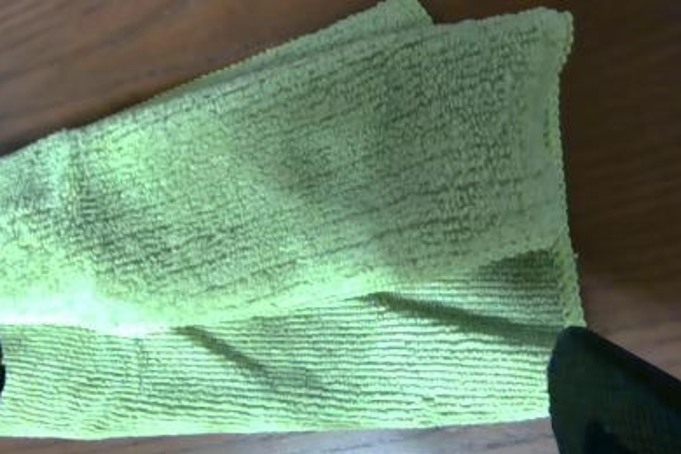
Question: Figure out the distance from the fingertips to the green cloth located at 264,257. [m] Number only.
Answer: 0.056

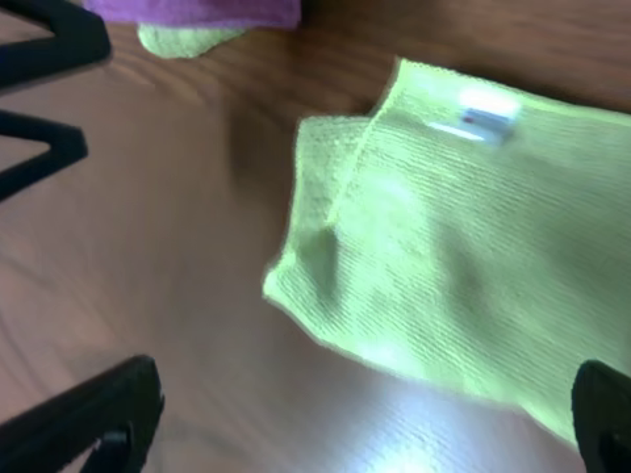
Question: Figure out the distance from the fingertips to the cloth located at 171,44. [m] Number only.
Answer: 0.301

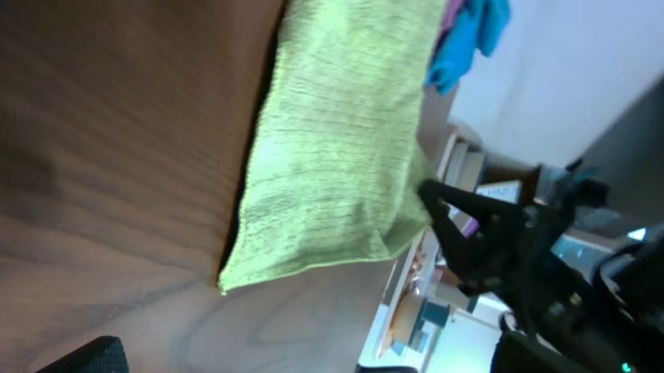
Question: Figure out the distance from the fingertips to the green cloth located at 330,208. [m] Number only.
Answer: 0.228

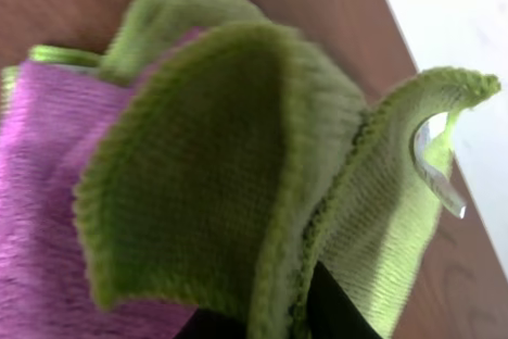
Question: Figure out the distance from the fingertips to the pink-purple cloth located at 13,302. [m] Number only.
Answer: 0.098

